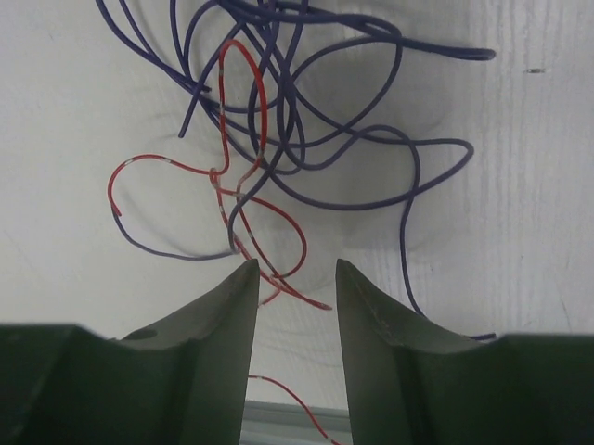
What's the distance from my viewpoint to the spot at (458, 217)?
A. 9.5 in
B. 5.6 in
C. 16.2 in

B.

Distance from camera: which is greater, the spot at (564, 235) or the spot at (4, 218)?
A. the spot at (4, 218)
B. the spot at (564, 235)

A.

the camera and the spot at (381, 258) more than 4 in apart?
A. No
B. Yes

B.

